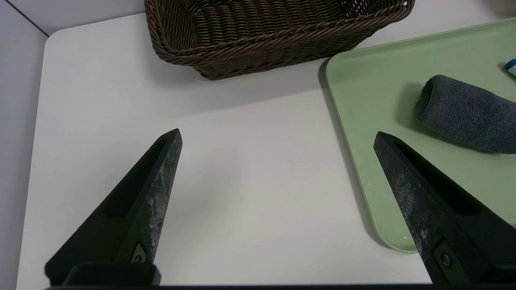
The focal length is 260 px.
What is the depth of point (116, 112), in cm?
37.7
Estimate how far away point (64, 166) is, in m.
0.354
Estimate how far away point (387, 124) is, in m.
0.338
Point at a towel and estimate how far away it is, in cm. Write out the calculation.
Position in the image: (467, 113)
Opposite edges: (460, 145), (479, 87)
Span in pixels = sqrt((479 - 460)^2 + (145 - 87)^2) = 61 px
Actual span: about 6.9 cm
Distance = focal length * actual span / span in pixels = 260 * 6.9 / 61 = 29.4 cm
